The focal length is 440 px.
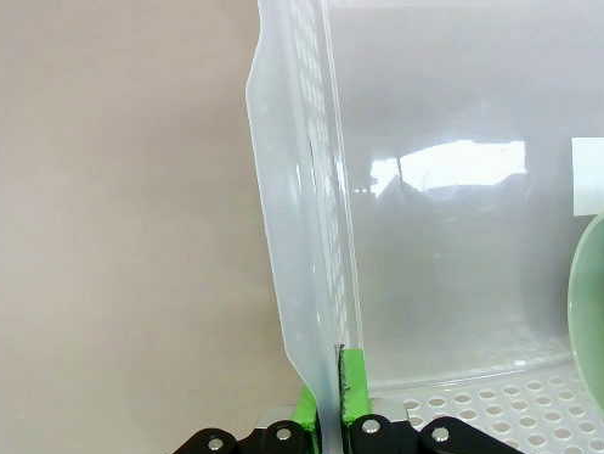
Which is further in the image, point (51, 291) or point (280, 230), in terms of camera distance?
point (51, 291)

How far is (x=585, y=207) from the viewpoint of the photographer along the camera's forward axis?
18.1 centimetres

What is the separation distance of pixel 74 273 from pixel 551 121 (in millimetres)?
259

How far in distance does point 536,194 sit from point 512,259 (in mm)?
33

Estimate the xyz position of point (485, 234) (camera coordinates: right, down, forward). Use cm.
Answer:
(8.4, 0.3, 19.0)

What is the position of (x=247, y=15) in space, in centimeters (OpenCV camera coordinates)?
(-2.5, -9.6, 18.4)

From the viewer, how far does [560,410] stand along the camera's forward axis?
171mm

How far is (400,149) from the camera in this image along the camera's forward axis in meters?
0.19

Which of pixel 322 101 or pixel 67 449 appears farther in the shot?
pixel 67 449

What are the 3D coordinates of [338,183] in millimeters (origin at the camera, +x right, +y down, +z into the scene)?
(16, -19, 193)

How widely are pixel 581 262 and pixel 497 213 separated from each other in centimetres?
4.9

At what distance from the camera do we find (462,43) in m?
0.17

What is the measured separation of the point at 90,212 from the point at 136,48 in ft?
0.29

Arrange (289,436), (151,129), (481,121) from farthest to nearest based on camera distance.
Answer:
(151,129) > (481,121) > (289,436)

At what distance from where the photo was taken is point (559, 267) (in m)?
0.19

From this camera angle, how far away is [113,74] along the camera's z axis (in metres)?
0.20

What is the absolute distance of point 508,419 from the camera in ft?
0.58

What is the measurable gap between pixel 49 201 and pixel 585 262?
281mm

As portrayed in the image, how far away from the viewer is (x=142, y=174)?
20.8 cm

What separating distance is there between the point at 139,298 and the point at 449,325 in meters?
0.16

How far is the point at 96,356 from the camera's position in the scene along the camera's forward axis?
0.779 ft

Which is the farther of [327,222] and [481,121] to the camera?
[481,121]

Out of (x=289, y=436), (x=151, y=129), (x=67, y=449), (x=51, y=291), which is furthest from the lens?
(x=67, y=449)
